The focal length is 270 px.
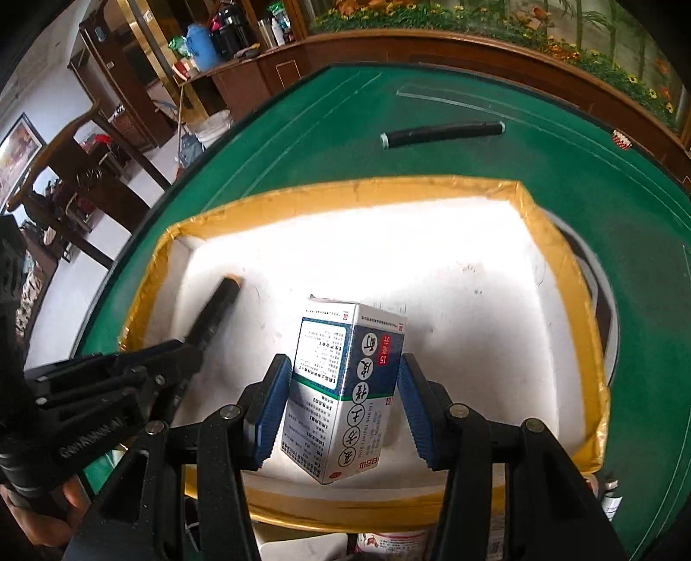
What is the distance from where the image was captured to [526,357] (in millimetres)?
125

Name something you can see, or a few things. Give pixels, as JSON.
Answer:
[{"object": "wooden counter", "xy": [432, 47]}, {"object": "wooden chair", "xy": [71, 159]}]

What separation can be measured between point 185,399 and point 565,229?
0.327 meters

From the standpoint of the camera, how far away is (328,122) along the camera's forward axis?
0.931 ft

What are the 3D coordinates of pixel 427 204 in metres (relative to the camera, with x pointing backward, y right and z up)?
(-0.173, 0.058, 0.060)

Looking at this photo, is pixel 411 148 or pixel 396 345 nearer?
pixel 396 345

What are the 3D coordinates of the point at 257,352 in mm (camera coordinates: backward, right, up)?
(-164, -57, -41)

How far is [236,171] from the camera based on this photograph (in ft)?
0.899

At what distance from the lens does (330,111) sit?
0.983 ft

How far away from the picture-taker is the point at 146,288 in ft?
0.573

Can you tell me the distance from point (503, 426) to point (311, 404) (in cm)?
7.3

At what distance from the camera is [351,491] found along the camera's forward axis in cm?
11.3

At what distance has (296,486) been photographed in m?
0.119

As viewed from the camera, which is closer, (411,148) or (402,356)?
(402,356)

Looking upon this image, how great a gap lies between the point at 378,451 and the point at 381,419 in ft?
0.057

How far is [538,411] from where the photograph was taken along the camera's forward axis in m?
0.109

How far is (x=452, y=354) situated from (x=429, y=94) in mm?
350

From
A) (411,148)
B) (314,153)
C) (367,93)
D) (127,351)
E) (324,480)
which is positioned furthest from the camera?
(367,93)
